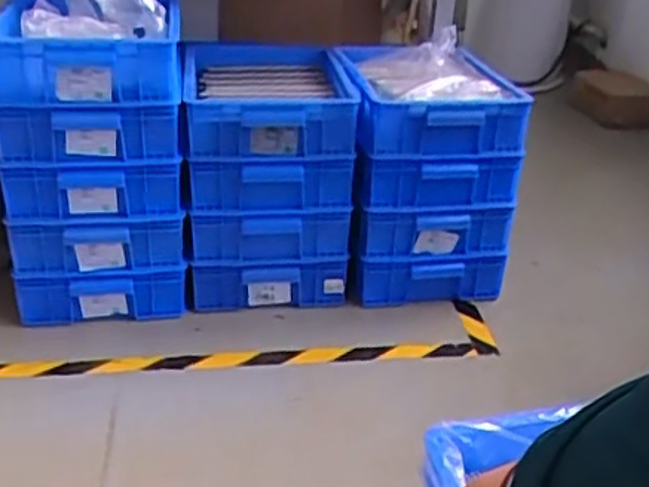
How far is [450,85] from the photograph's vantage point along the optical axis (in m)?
1.487

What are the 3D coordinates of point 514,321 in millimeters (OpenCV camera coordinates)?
(347, 142, 1494)

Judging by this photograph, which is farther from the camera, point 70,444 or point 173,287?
point 173,287

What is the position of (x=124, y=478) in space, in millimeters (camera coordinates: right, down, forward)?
(-282, 331, 1174)

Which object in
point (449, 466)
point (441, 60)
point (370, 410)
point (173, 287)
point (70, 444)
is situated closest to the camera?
point (449, 466)

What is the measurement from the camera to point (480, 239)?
1555 mm

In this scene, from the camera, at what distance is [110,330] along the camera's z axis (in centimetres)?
147.9

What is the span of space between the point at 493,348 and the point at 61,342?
29.72 inches

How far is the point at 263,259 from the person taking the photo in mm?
1504

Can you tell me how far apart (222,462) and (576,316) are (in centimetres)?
70.2

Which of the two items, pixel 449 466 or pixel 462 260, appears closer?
pixel 449 466

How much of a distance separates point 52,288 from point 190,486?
450 millimetres

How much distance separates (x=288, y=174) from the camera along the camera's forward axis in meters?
1.464

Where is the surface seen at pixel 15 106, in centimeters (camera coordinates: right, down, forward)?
(-45.8, -20.4, 124.5)

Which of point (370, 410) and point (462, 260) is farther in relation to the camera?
point (462, 260)

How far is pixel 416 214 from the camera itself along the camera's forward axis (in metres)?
1.501

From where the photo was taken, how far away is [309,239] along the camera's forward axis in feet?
4.873

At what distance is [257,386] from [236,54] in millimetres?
689

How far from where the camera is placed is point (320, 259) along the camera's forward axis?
59.63 inches

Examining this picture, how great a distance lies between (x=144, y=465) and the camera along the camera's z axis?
1.203m

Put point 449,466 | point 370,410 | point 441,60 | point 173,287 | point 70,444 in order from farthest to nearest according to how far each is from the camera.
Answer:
point 441,60 → point 173,287 → point 370,410 → point 70,444 → point 449,466

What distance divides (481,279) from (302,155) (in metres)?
0.435

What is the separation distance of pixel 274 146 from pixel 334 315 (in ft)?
1.115
